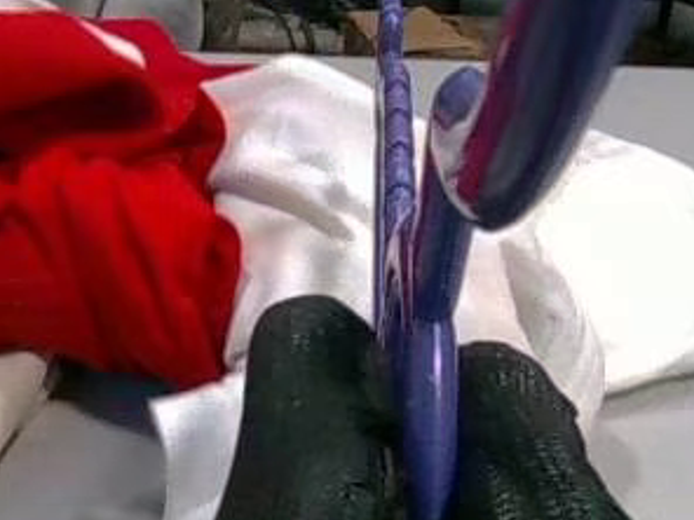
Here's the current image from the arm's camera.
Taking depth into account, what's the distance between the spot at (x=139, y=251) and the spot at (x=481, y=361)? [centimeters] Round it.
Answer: Approximately 21 centimeters.
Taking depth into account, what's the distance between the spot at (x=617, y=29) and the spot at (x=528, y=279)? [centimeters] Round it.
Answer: Approximately 23 centimeters.
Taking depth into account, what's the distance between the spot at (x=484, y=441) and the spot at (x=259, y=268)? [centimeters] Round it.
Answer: Approximately 21 centimeters.
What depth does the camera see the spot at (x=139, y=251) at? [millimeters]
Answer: About 276 millimeters.
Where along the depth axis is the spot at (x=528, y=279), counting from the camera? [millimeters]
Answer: 281 millimeters from the camera.
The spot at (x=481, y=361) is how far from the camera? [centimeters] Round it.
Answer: Around 8 centimeters.
